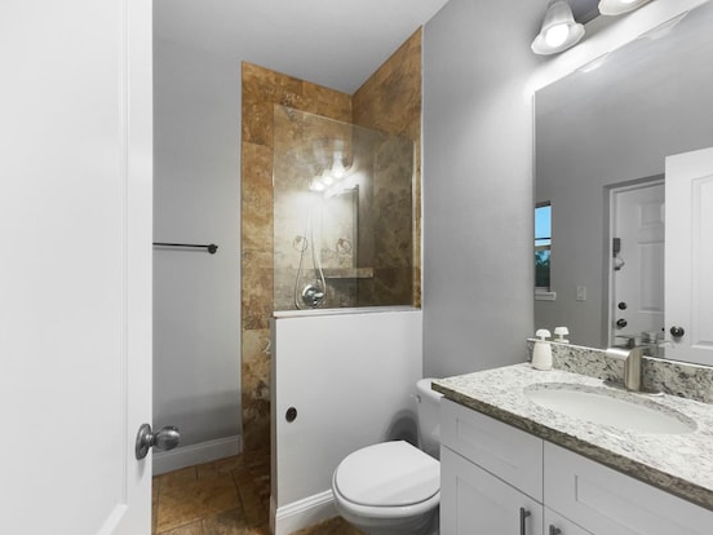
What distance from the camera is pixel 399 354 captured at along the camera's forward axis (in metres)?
1.91

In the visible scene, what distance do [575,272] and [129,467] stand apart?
4.62ft

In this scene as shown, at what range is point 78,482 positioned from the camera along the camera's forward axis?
1.51ft

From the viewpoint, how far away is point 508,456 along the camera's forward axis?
32.9 inches

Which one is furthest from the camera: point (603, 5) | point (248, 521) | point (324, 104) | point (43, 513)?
point (324, 104)

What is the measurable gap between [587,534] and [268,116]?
262cm

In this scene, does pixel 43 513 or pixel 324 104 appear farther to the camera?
pixel 324 104

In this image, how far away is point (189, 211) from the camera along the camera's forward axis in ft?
7.18

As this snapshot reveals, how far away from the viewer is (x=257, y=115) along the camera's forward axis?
2401mm

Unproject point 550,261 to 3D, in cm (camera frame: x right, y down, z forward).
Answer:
(76, -2, 130)

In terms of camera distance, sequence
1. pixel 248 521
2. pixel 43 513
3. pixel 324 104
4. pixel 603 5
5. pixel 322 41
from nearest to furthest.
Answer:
pixel 43 513 → pixel 603 5 → pixel 248 521 → pixel 322 41 → pixel 324 104

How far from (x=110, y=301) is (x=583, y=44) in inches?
63.8

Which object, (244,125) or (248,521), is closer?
(248,521)

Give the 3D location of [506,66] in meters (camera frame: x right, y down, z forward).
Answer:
(0.66, -0.87, 1.50)

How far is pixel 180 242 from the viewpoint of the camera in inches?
85.4

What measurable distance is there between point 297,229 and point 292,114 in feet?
2.11

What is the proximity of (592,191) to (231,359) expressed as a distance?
2171mm

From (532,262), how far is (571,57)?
2.52ft

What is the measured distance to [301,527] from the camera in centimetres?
162

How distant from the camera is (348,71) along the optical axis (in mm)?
2423

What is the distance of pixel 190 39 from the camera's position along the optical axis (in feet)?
7.09

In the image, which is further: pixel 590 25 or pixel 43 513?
pixel 590 25

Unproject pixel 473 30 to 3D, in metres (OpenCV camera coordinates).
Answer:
(0.57, -1.14, 1.66)
